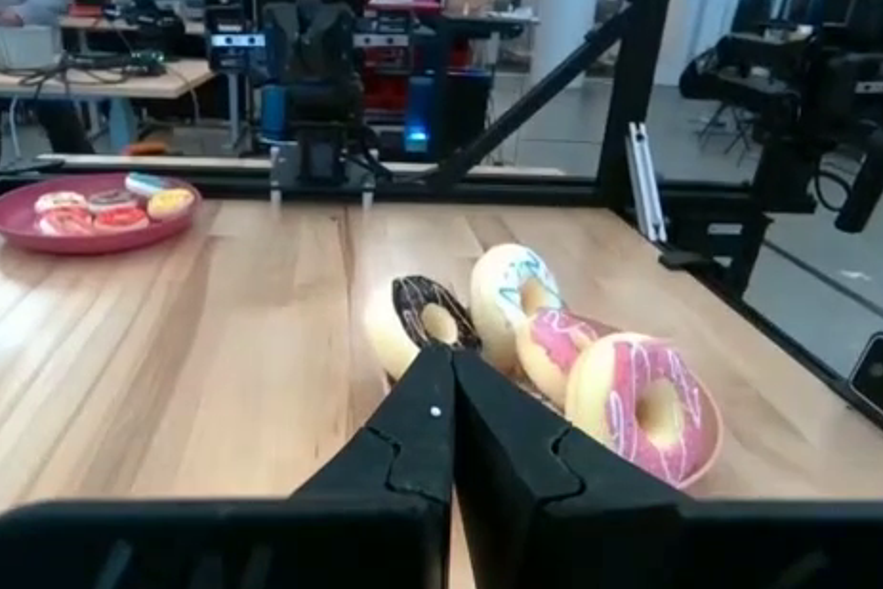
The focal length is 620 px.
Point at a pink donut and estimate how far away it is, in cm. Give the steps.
Position in the image: (637, 403)
Opposite edges: (580, 355), (711, 447)
Span in pixels = √((711 - 580)² + (447 - 355)²) = 160 px
Actual span ≈ 8.0 cm
Distance = focal length × actual span / span in pixels = 620 × 8.0 / 160 = 31.0 cm
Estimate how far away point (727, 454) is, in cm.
35.9
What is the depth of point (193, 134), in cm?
332.8
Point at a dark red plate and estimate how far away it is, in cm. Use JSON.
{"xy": [14, 216], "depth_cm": 59.2}
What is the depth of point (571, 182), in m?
0.79
